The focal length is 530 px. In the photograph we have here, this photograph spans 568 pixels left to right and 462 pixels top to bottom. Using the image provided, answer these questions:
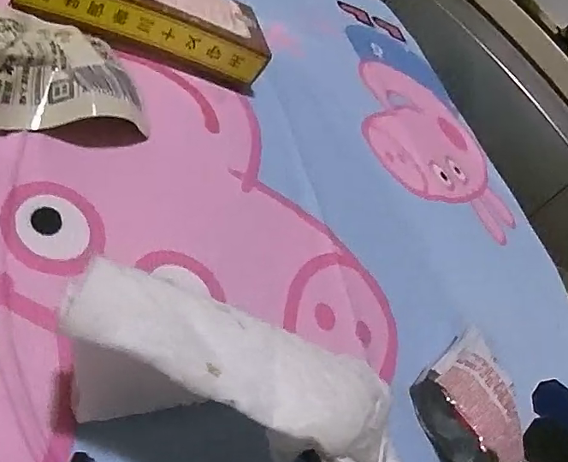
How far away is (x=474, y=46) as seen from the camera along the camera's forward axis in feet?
2.307

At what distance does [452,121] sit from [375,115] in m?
0.132

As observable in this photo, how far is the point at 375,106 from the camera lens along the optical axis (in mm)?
353

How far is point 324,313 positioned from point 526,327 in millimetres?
186

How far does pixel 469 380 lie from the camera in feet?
0.662

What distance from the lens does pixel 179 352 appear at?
101 millimetres

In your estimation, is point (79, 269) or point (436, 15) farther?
point (436, 15)

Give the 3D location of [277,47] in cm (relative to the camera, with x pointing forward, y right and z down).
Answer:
(32.2, -0.1, -11.8)

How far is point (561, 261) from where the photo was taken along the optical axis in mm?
700

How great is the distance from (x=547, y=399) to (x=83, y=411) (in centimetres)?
21.1

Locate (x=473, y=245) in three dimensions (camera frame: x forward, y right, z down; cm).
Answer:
(32.6, 12.4, 0.5)

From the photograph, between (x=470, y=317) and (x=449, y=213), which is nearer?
(x=470, y=317)

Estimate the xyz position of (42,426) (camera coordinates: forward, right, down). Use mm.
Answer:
(116, -61, 49)

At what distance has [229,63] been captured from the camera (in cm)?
24.6

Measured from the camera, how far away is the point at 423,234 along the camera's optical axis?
29.1 cm

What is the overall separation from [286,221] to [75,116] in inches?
3.76

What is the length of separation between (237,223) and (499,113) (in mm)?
630

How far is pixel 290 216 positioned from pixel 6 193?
4.60 inches

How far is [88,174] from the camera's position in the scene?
0.173m

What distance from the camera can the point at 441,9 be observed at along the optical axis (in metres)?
0.713

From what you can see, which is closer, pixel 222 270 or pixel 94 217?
pixel 94 217

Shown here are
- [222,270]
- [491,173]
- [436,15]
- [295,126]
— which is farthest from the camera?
[436,15]

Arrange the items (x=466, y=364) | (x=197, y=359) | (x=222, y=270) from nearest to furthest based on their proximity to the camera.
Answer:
(x=197, y=359), (x=222, y=270), (x=466, y=364)
